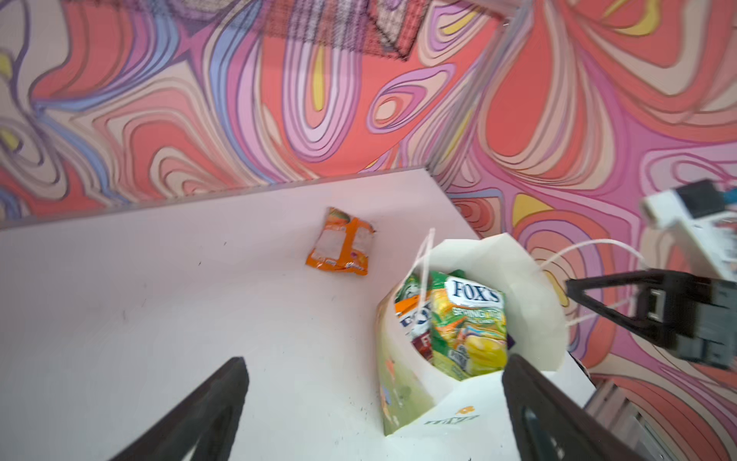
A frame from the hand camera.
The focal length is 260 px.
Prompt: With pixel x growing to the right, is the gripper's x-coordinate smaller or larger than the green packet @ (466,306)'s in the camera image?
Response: smaller

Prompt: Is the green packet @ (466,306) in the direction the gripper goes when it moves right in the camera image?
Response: yes

